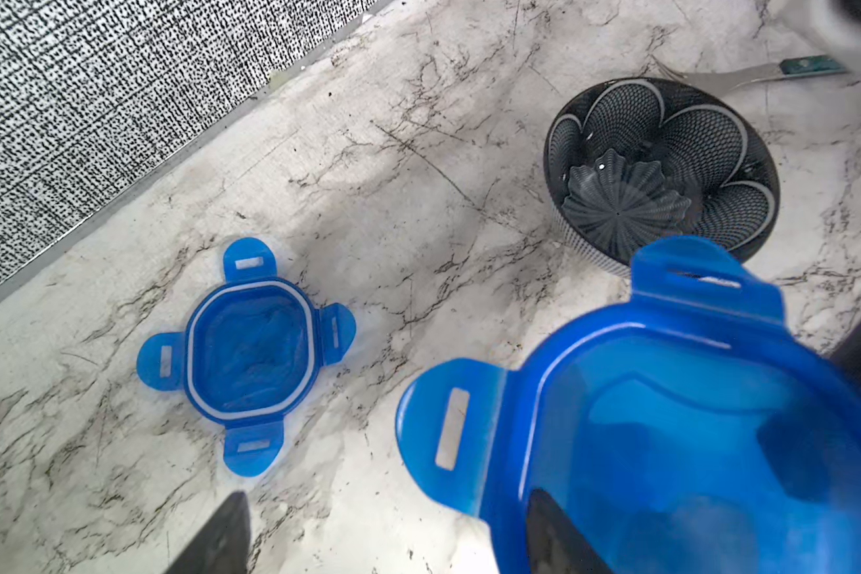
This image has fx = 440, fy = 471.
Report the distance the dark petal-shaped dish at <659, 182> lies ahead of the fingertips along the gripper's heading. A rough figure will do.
19 centimetres or so.
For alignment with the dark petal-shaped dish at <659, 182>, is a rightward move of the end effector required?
yes
